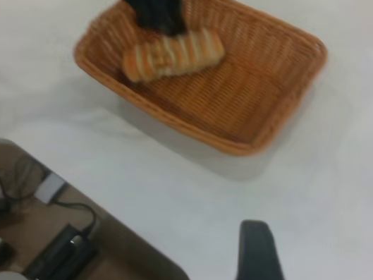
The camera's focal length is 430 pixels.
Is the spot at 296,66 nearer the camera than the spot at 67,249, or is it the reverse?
the spot at 296,66
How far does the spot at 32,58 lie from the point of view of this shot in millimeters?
~680 millimetres
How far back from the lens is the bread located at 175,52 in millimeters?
~595 millimetres
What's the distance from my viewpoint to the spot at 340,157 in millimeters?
~581 millimetres
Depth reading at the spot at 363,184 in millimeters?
~563 millimetres
